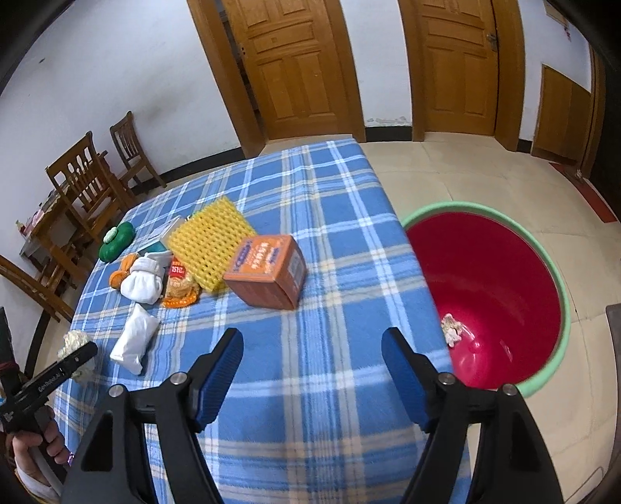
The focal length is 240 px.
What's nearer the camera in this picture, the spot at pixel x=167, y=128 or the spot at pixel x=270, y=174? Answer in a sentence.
The nearer to the camera, of the spot at pixel x=167, y=128 and the spot at pixel x=270, y=174, is the spot at pixel x=270, y=174.
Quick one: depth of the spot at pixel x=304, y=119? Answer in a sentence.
The camera sees the spot at pixel x=304, y=119 at a depth of 172.2 cm.
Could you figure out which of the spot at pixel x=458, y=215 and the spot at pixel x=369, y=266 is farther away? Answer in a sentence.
Between the spot at pixel x=458, y=215 and the spot at pixel x=369, y=266, the greater distance from the camera belongs to the spot at pixel x=458, y=215.
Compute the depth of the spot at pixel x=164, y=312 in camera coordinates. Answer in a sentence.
In camera coordinates, the spot at pixel x=164, y=312 has a depth of 22.8 cm.
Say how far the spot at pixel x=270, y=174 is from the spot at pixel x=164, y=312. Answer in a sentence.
The spot at pixel x=164, y=312 lies at a distance from the spot at pixel x=270, y=174 of about 26.0 cm.
